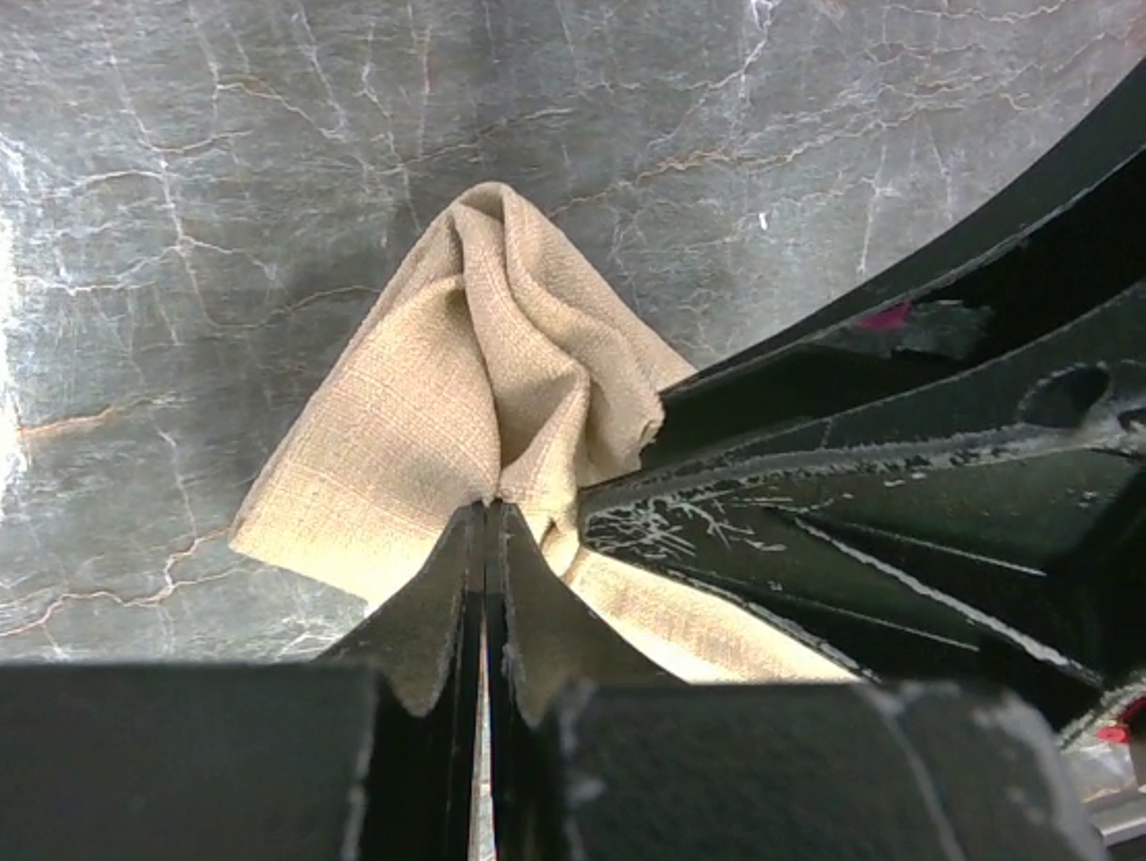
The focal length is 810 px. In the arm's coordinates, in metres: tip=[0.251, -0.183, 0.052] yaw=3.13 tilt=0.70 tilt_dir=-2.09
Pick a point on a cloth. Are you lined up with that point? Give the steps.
Cloth: at (499, 377)
Going straight down, the gripper lands at: (417, 456)
Error right in the picture ≈ 0.005 m
Error up in the picture ≈ 0.026 m
Picture right, in the arm's axes = (cos(yaw), sin(yaw)) = (cos(3.13), sin(3.13)) = (-1.000, 0.012)
Picture up, in the arm's axes = (-sin(yaw), cos(yaw)) = (-0.012, -1.000)
Move = error right × picture right + error up × picture up = 0.005 × (-1.000, 0.012) + 0.026 × (-0.012, -1.000) = (-0.005, -0.026) m
Target = tip + move = (0.251, -0.183) + (-0.005, -0.026) = (0.246, -0.209) m
Distance to move = √((-0.005)² + (-0.026)²) = 0.026 m
Lined up (within 0.02 m)? 0.026 ≥ 0.02, so no
